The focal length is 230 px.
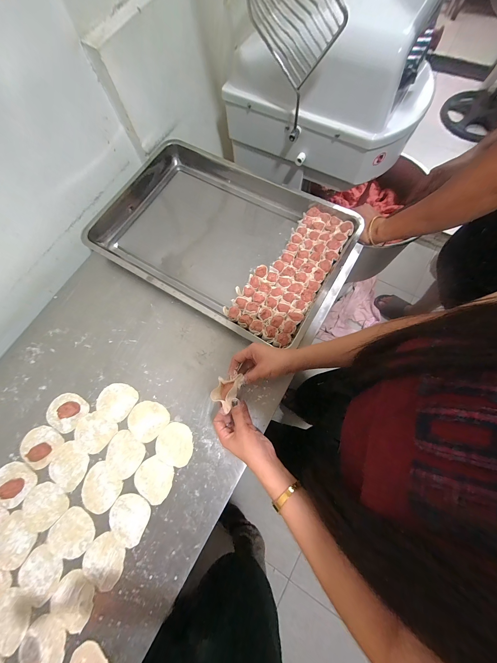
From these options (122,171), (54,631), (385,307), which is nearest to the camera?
(54,631)

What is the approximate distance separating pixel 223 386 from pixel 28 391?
44.4cm

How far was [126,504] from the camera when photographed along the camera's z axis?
426 millimetres

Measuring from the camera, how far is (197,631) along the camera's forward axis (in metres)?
0.449

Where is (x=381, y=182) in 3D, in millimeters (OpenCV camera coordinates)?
(531, -595, 905)

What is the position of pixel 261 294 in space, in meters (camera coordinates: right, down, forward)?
(0.029, -0.083, 0.506)

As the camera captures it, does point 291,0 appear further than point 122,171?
No

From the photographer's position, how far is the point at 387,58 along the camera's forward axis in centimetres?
46.4

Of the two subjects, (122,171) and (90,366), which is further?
(122,171)

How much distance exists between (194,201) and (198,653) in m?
0.988

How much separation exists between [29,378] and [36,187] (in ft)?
1.391

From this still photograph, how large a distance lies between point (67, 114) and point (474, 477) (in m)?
0.838

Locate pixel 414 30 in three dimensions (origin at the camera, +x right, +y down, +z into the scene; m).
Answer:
(0.326, -0.590, 0.444)

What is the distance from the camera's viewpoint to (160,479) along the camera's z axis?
1.436ft

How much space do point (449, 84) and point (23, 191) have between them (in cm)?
248.2

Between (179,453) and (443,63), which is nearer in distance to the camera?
(179,453)

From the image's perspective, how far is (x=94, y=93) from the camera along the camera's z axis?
0.490m

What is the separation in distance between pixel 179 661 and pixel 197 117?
1.270 m

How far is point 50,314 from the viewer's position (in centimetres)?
54.8

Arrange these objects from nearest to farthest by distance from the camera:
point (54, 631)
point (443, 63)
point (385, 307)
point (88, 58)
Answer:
point (54, 631) → point (88, 58) → point (385, 307) → point (443, 63)

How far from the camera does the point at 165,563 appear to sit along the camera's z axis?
1.307ft

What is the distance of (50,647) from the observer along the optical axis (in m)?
0.373

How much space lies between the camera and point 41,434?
1.535 ft
